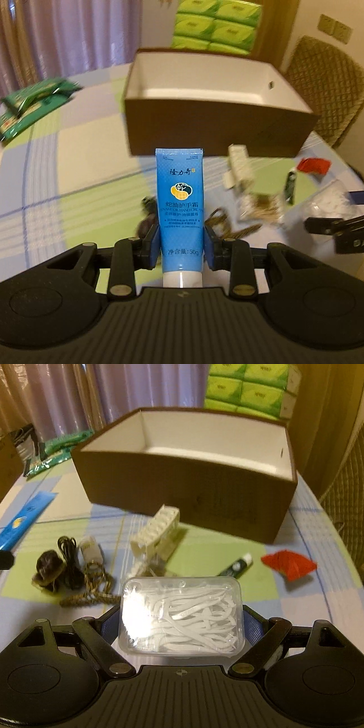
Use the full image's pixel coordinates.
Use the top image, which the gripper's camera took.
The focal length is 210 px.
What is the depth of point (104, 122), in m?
0.407
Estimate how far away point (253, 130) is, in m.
0.327
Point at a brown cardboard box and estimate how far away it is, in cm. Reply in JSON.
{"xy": [215, 127], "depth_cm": 31.7}
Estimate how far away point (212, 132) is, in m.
0.325
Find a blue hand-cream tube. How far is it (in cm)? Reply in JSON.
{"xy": [180, 203], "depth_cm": 13.9}
